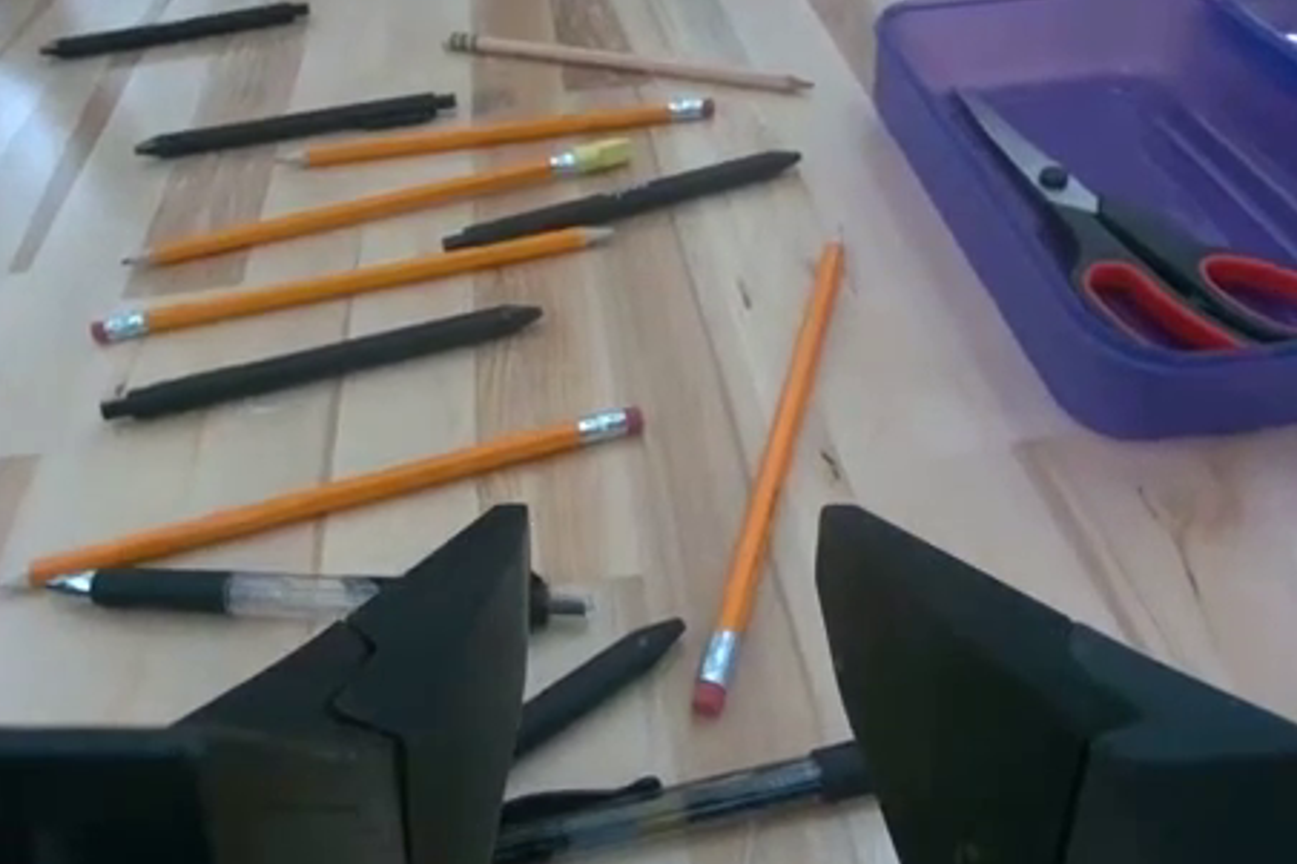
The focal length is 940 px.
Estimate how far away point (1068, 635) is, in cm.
7.2
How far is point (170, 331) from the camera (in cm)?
32.7
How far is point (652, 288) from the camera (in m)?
0.325
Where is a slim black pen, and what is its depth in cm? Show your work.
Location: (256, 377)
Endpoints: (101, 412), (540, 313)
Size in pixels = √((540 - 101)² + (412 - 313)²) = 450 px
Real size ≈ 14.3 cm
Depth = focal length × real size / size in pixels = 940 × 14.3 / 450 = 29.9 cm
